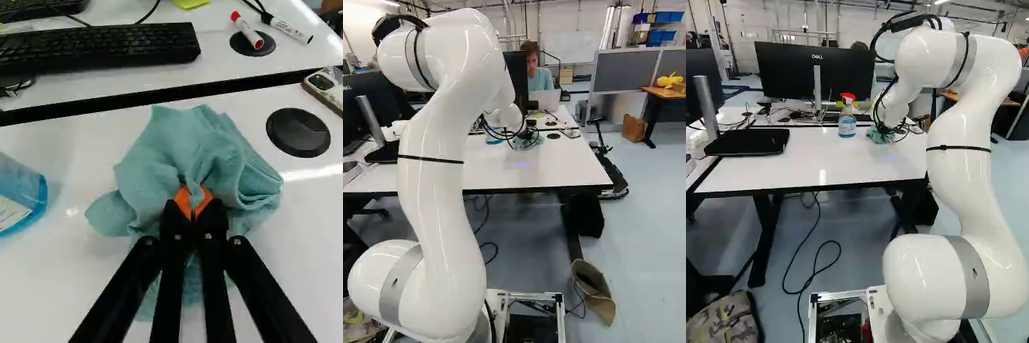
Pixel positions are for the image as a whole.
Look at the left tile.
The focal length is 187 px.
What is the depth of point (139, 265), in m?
0.107
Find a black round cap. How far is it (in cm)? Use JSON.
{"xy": [298, 133], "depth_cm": 26.9}
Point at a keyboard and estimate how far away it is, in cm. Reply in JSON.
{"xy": [75, 49], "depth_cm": 31.5}
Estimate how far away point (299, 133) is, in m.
0.268
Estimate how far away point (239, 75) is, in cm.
32.6
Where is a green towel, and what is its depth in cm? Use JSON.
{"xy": [161, 151], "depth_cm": 16.0}
